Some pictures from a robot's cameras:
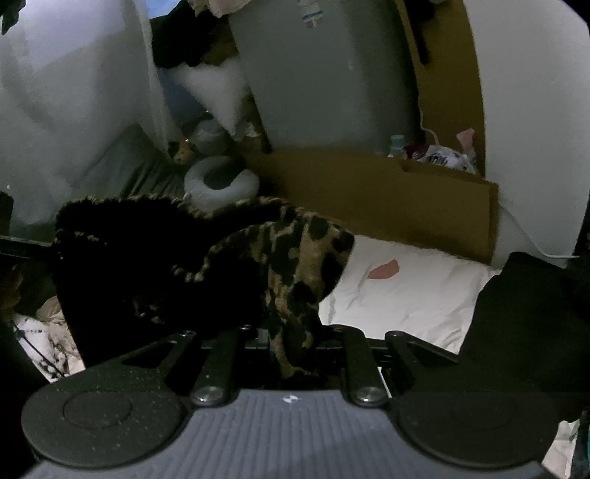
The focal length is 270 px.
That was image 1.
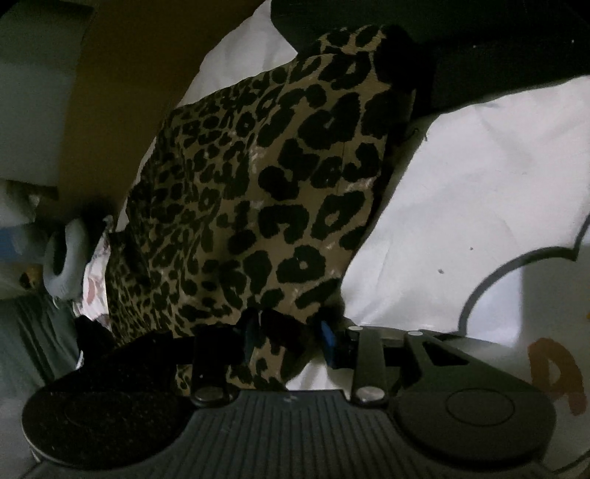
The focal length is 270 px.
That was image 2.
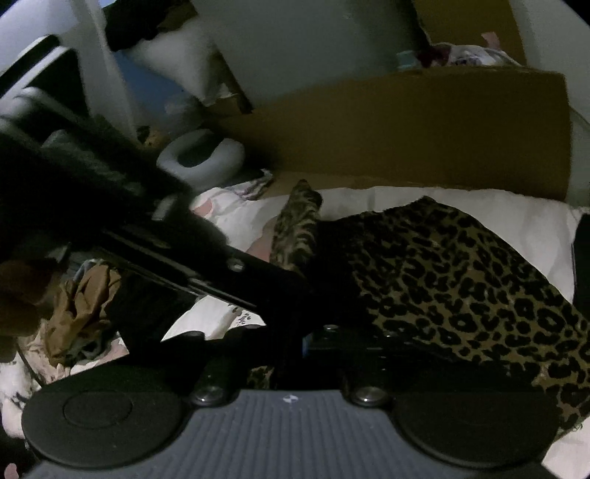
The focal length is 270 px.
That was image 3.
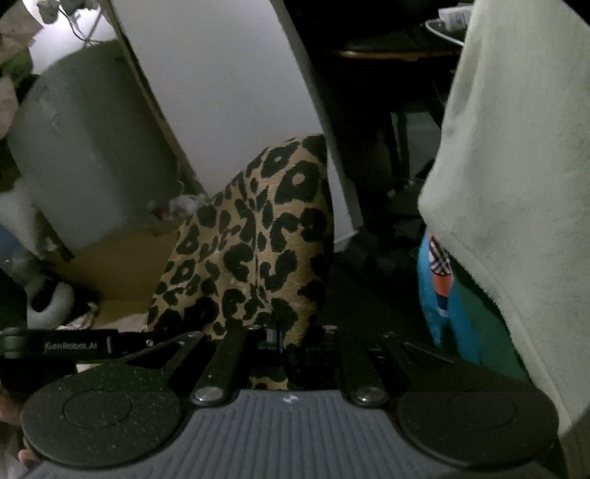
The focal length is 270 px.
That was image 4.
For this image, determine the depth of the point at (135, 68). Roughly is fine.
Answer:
592 mm
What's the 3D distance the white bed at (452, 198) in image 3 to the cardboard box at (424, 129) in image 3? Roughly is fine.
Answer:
125 mm
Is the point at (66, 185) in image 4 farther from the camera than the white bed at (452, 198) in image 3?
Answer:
yep
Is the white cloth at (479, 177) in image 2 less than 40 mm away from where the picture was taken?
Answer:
nope
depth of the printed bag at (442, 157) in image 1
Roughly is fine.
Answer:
542 mm
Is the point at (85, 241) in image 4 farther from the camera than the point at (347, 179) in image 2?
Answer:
yep
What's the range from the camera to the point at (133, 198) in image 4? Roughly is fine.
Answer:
674 mm
